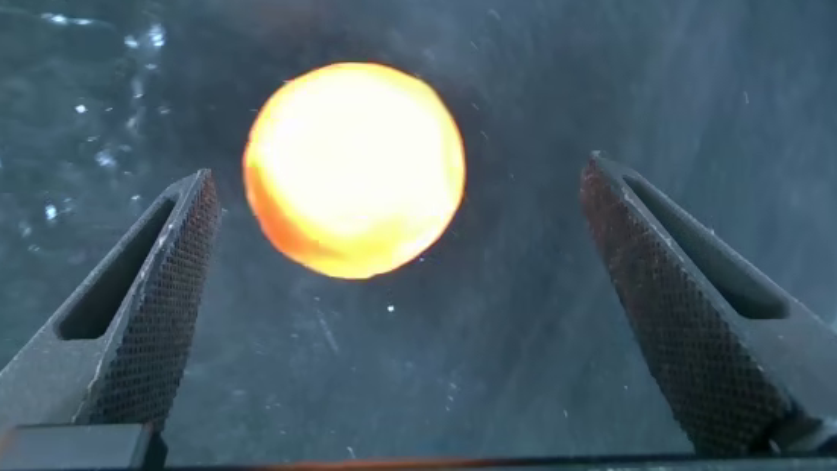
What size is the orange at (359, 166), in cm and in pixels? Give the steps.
Physical size: about 6.4 cm
Edges: (255, 216), (453, 122)
Apparent size = sqrt((453 - 255)^2 + (216 - 122)^2) = 219 px
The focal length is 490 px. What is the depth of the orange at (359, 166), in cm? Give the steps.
Distance from the camera = focal length * physical size / apparent size = 490 * 6.4 / 219 = 14.3 cm
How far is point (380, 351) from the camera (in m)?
0.207
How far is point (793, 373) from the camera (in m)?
0.066
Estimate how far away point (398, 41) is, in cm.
19.5
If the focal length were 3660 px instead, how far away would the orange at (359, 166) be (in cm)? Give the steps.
Distance from the camera = focal length * physical size / apparent size = 3660 * 6.4 / 219 = 107.0 cm
